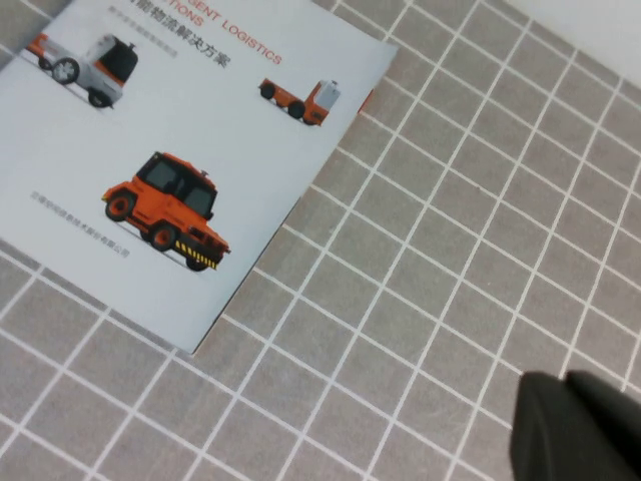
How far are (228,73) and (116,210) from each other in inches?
5.40

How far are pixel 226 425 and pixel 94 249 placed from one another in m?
0.140

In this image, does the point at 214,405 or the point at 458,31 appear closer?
the point at 214,405

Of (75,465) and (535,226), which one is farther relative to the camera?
(535,226)

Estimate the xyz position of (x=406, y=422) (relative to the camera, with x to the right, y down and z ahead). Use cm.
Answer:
(5.9, 11.3, 40.8)

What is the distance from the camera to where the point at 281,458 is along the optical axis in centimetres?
38.0

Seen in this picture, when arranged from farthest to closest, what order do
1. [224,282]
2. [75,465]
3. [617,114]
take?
[617,114]
[224,282]
[75,465]

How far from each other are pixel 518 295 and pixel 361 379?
14.4 cm

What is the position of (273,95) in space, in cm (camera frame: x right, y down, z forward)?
(-3.4, -12.0, 46.1)

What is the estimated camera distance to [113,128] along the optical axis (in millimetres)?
420

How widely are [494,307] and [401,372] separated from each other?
9.2cm

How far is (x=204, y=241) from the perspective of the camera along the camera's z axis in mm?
410

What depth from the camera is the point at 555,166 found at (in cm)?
51.2

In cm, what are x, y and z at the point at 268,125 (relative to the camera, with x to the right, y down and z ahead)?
(-3.7, -9.5, 45.2)

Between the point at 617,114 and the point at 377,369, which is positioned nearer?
the point at 377,369

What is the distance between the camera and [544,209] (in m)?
0.495

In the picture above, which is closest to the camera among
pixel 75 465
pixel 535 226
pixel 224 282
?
pixel 75 465

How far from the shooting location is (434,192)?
47.3 cm

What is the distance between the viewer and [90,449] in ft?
1.165

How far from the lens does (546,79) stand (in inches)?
21.24

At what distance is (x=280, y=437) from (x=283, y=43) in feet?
0.971

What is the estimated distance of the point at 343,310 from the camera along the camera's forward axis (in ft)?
1.386

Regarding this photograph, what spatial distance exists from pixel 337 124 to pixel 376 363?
7.23 inches
